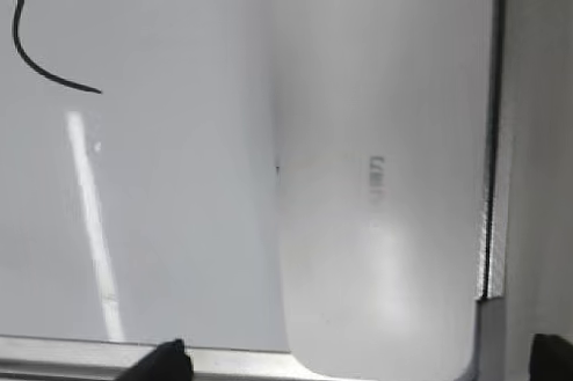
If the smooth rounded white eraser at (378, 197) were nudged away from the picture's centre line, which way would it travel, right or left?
right
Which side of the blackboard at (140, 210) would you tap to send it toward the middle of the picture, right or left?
left
